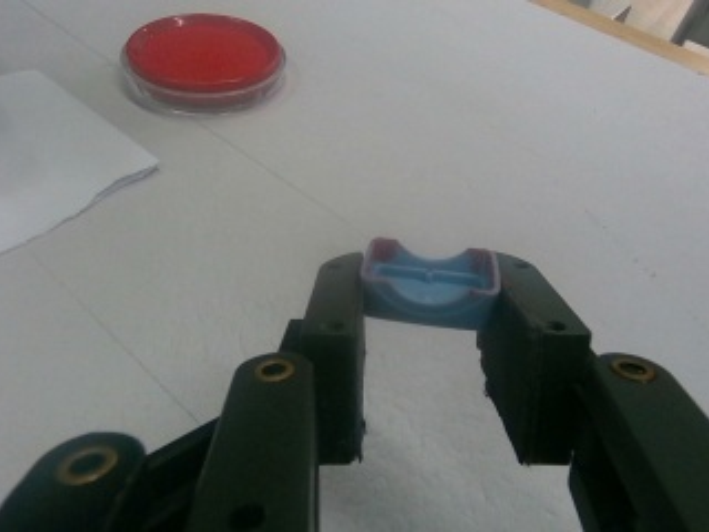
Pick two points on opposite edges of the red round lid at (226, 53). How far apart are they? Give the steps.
Actual size ~ 7.5 cm
Opposite edges: (125, 53), (282, 53)
Size in the image = 282 - 125 = 157 px
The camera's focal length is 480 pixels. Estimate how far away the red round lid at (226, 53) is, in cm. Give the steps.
Distance from the camera = focal length * actual size / size in the image = 480 * 7.5 / 157 = 22.9 cm
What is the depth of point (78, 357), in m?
0.145
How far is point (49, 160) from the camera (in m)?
0.190
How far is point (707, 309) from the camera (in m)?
0.194
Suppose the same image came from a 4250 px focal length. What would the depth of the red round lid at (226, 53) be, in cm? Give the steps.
Distance from the camera = focal length * actual size / size in the image = 4250 * 7.5 / 157 = 203.0 cm
